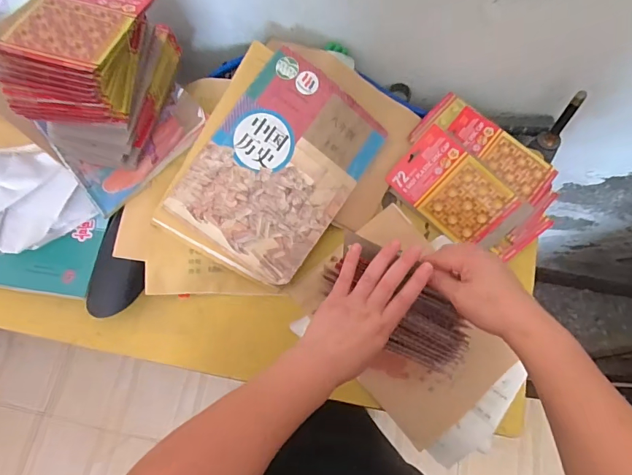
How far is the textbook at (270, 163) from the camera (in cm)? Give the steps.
Endpoints: (329, 78), (218, 261)
True size: about 27.5 cm
Size in the image = sqrt((329 - 218)^2 + (261 - 78)^2) = 214 px
Focal length: about 410 px
Distance from the camera = focal length * true size / size in the image = 410 * 27.5 / 214 = 52.7 cm
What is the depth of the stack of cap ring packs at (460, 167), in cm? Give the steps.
Endpoints: (410, 134), (544, 231)
True size: about 22.3 cm
Size in the image = sqrt((544 - 410)^2 + (231 - 134)^2) = 165 px
Distance from the camera = focal length * true size / size in the image = 410 * 22.3 / 165 = 55.4 cm
